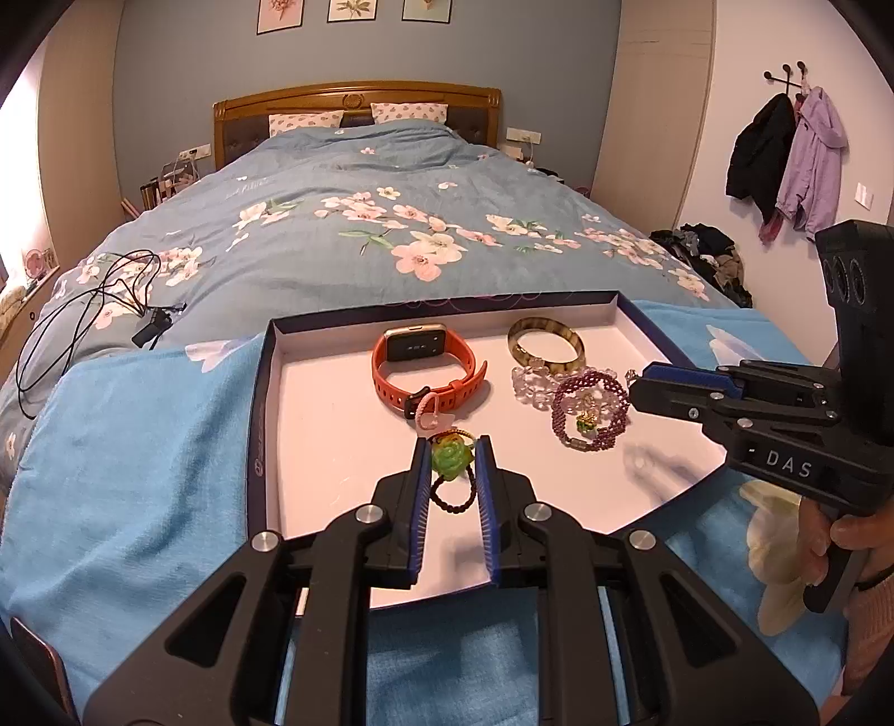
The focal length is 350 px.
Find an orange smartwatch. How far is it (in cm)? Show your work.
Location: (417, 341)
Edge pixels: (373, 381), (474, 356)
Size in the image = √((474 - 373)² + (381 - 356)²) = 104 px
Real size ≈ 6.7 cm
Distance from the camera = focal length · real size / size in the image = 350 · 6.7 / 104 = 22.5 cm
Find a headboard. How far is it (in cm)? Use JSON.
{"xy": [473, 109], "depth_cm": 169.4}
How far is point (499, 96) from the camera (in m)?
1.707
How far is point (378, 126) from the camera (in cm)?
149.2
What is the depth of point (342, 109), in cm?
153.6
